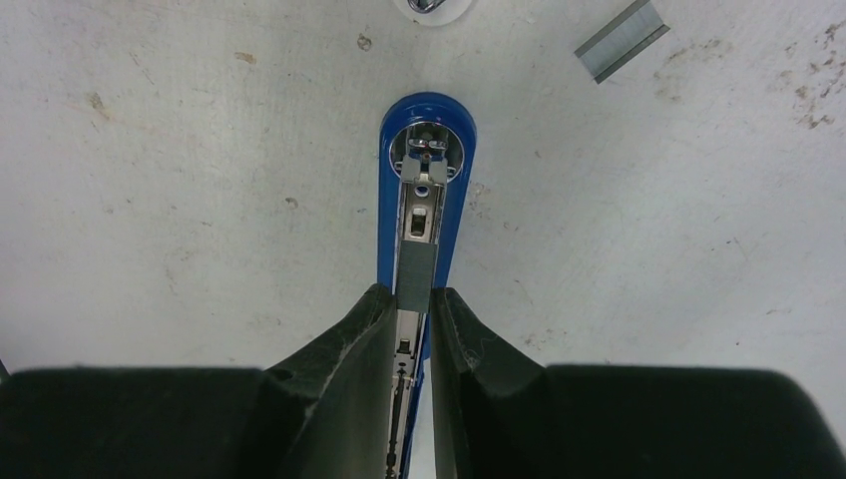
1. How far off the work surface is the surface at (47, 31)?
Approx. 0.0 cm.
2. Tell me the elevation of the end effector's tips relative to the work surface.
Approx. 5.3 cm.
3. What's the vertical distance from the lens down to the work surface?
Approx. 15.5 cm.
